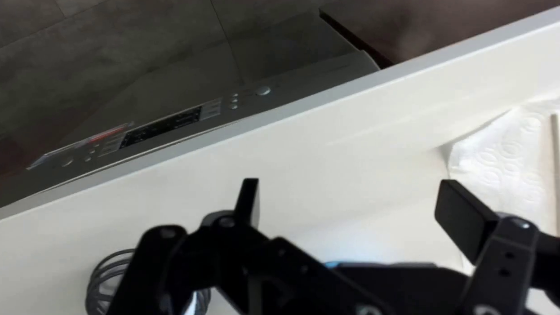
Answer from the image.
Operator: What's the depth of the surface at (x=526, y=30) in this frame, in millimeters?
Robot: ~316 mm.
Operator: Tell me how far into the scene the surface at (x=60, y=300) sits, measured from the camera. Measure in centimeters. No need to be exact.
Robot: ~49 cm.
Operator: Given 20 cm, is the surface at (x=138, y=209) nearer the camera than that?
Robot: Nope.
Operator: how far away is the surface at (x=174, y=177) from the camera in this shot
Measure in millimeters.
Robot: ~384 mm.
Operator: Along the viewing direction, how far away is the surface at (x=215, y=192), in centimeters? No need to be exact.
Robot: ~40 cm.
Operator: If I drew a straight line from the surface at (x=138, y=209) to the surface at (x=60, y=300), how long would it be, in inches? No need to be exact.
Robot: ~9 in.
